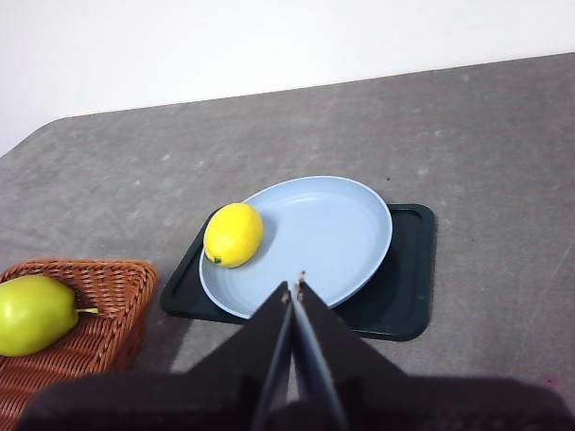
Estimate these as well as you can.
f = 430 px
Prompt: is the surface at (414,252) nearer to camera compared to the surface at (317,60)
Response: yes

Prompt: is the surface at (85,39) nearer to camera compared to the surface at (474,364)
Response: no

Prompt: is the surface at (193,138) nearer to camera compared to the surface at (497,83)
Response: no

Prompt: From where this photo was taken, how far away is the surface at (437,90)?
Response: 64.3 cm

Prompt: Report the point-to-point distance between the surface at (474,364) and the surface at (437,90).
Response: 45.1 cm

